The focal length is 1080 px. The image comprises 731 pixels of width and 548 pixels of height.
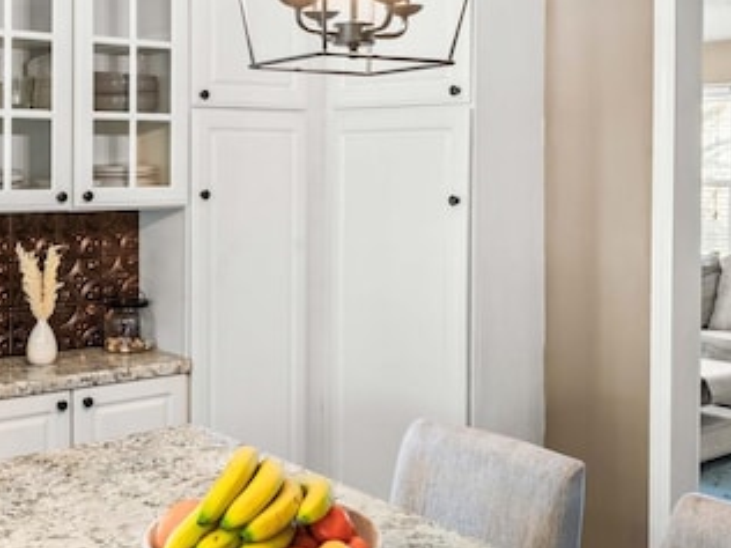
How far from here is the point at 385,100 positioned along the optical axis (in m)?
3.68

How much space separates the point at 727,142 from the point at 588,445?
528 centimetres

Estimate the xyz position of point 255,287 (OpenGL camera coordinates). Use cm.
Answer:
(-39, -5, -379)

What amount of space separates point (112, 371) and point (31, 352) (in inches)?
11.9

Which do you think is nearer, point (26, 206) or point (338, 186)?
point (26, 206)

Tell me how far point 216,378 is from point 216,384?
0.08 feet

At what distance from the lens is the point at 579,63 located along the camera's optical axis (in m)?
3.46

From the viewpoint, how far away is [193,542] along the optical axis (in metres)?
1.42

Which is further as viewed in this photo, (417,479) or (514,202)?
(514,202)

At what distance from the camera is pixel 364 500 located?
2.05 metres

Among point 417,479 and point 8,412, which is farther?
point 8,412

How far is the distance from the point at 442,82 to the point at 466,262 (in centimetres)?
57

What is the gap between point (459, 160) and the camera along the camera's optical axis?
3.42 m

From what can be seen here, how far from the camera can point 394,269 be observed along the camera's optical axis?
3677 mm

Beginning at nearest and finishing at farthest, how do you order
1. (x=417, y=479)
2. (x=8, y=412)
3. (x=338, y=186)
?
(x=417, y=479)
(x=8, y=412)
(x=338, y=186)

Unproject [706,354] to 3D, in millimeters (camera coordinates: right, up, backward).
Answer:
(2127, -507, -7021)

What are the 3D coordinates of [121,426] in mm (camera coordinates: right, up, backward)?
(-781, -489, -3419)

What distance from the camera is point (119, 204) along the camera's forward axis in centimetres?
346

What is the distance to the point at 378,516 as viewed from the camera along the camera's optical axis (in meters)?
1.94

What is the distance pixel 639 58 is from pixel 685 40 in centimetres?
14

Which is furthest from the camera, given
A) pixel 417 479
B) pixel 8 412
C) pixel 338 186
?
pixel 338 186

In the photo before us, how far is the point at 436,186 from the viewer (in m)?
3.50

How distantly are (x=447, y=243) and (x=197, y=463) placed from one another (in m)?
1.46
